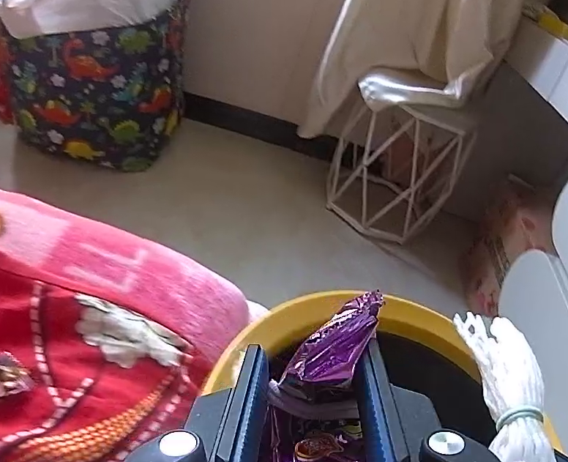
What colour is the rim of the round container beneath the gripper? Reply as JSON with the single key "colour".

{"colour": "yellow"}

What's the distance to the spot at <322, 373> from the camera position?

11.2 cm

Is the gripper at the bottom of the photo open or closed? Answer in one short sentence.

The gripper is open, with its two jaws apart.

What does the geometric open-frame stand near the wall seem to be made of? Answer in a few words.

Thin metal rods or wire

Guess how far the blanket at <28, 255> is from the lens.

29.4 cm

